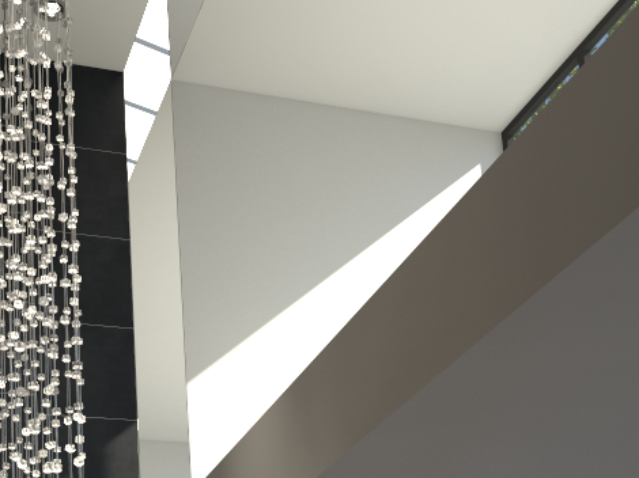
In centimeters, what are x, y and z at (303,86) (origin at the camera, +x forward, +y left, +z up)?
(795, 11, 90)

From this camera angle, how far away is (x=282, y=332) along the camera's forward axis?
23.6 ft

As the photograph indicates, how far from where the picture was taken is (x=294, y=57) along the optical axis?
7.71m

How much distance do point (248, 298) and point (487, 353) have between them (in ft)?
11.5

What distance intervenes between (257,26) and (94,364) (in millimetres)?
2186

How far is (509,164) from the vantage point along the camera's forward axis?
3.77 metres

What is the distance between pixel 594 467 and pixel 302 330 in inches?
103

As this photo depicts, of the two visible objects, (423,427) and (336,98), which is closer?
(423,427)

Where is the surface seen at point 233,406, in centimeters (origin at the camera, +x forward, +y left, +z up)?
(684, 49, -93)

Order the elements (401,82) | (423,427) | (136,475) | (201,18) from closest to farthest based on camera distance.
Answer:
(423,427) → (136,475) → (201,18) → (401,82)

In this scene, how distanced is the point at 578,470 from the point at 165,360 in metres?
2.70

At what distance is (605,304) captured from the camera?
3618 millimetres

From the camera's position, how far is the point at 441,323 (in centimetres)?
401

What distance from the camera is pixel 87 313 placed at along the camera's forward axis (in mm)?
6777

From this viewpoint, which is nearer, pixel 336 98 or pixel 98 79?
pixel 98 79

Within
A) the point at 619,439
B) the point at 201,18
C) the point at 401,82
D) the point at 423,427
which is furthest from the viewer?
the point at 401,82

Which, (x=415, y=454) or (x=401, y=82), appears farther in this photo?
(x=401, y=82)

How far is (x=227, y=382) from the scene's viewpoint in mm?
6903

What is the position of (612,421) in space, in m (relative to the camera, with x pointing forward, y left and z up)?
(4.52, -1.11, -0.67)

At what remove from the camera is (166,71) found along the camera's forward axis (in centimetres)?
769

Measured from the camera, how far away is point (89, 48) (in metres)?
7.44

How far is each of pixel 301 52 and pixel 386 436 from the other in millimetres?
3690

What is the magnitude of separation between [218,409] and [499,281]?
11.1ft
